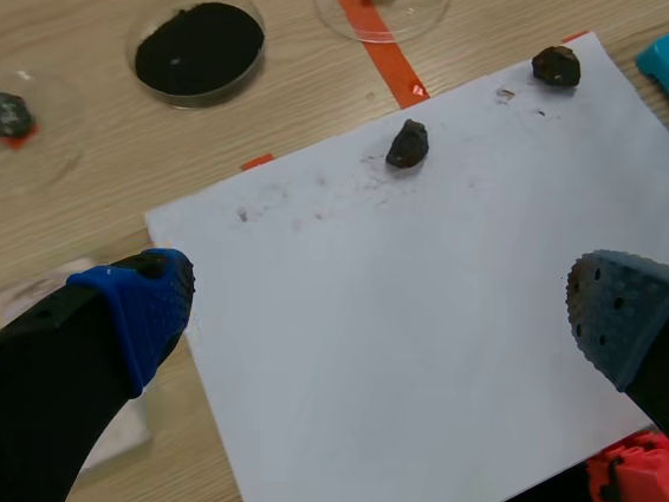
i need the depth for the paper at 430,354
about 232 mm
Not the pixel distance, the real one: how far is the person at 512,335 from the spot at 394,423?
can't see any person
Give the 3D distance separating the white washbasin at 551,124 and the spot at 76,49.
white washbasin not visible
